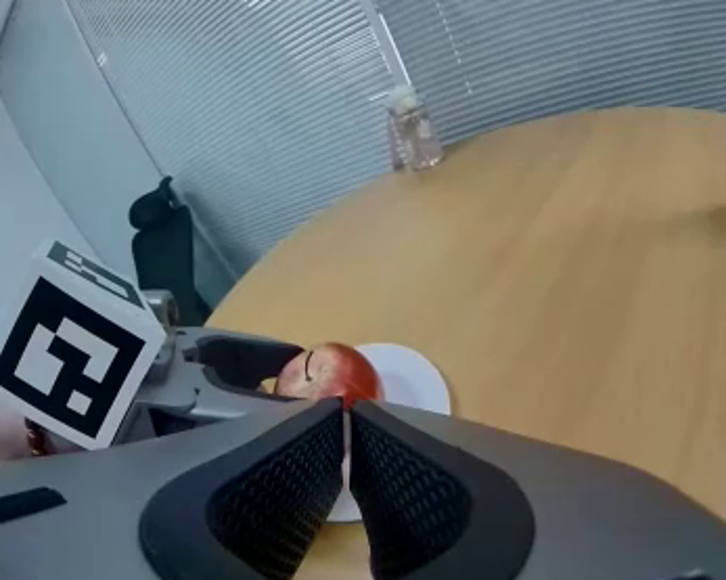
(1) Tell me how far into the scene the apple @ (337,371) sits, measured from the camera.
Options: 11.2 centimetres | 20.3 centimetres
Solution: 20.3 centimetres
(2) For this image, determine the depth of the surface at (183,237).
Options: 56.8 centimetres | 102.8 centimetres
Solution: 102.8 centimetres
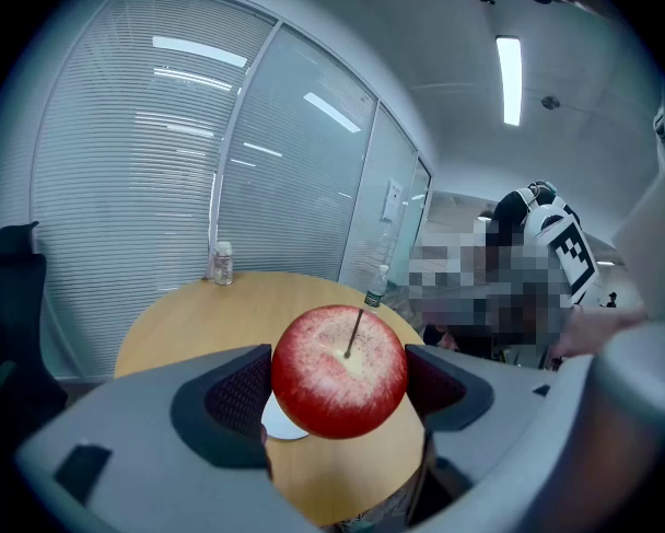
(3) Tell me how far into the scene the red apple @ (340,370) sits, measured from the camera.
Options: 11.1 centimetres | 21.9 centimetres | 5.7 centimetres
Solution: 5.7 centimetres
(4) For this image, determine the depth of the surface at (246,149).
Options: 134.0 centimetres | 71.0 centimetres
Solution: 71.0 centimetres
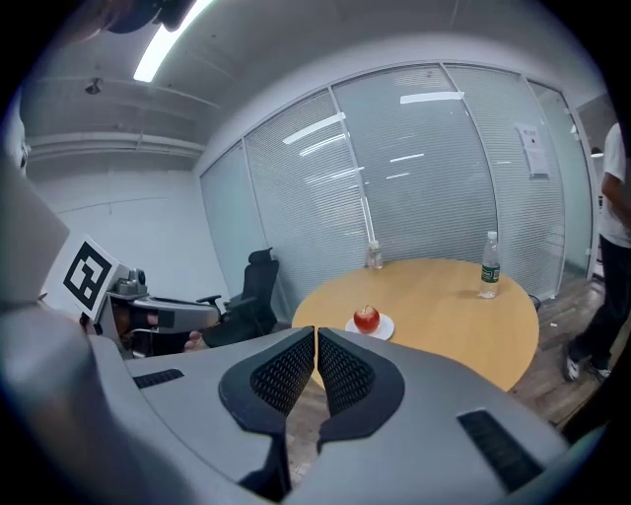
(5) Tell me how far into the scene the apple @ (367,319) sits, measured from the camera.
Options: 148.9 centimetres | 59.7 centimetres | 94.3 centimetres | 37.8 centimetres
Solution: 37.8 centimetres
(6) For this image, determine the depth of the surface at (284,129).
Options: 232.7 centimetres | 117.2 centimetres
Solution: 117.2 centimetres
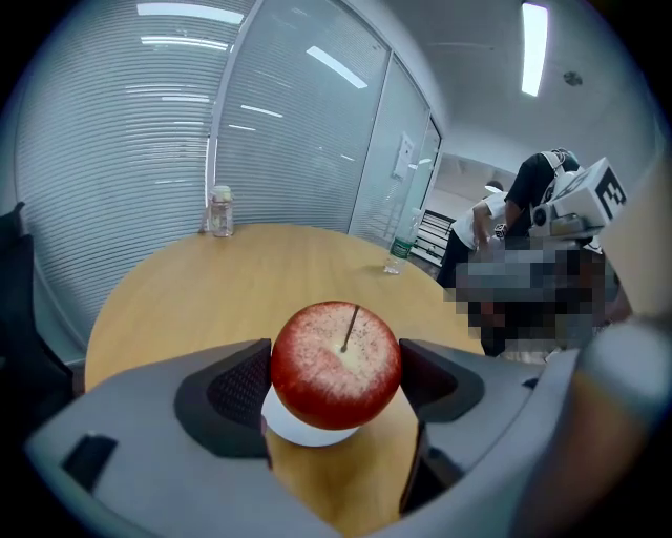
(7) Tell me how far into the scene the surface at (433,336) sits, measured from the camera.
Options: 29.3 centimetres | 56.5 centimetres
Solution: 29.3 centimetres
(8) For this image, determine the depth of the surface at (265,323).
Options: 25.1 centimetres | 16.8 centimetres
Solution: 25.1 centimetres
